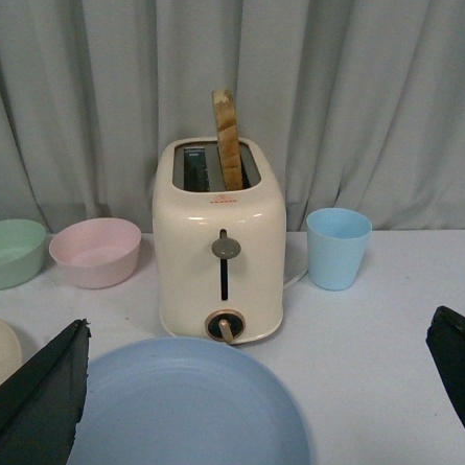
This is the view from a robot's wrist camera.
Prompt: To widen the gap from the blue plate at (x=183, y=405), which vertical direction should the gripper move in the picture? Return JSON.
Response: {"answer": "up"}

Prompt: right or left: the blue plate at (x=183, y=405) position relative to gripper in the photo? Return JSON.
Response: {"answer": "left"}

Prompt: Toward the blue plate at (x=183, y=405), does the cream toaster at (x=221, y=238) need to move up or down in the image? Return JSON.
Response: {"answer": "down"}

